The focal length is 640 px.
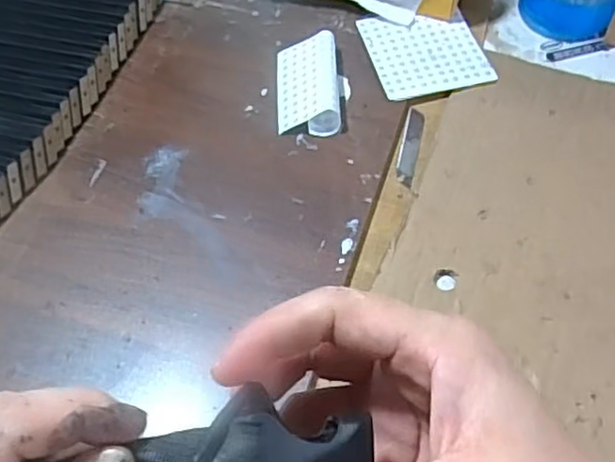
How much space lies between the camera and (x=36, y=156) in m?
0.62

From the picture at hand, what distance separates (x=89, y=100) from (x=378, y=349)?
566mm

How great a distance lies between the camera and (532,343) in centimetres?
54.1

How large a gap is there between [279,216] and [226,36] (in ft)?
0.85

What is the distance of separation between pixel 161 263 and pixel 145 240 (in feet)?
0.09

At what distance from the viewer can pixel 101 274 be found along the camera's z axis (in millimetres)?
585

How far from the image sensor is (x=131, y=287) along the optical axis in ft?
1.90

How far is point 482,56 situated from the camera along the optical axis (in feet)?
2.34

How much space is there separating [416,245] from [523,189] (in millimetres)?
124

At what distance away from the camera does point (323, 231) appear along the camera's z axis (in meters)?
0.60

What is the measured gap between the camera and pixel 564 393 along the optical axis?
51.8cm

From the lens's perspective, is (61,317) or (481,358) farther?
(61,317)

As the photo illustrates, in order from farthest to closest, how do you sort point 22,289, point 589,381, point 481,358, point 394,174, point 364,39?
point 364,39 > point 394,174 > point 22,289 > point 589,381 > point 481,358

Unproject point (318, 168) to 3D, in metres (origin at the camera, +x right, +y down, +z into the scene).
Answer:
(0.011, -0.062, 0.636)

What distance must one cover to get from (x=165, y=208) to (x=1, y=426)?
18.29 inches

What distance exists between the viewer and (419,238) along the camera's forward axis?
601 millimetres

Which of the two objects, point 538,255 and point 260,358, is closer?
point 260,358

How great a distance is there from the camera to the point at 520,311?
21.90 inches

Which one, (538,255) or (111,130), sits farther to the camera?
(111,130)

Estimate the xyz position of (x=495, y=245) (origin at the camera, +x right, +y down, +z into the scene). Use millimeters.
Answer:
(172, 13, 593)

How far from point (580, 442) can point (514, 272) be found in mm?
150

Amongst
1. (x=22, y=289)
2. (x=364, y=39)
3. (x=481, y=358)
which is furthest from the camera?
(x=364, y=39)

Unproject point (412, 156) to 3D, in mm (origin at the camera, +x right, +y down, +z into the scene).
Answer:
(105, -76, 653)
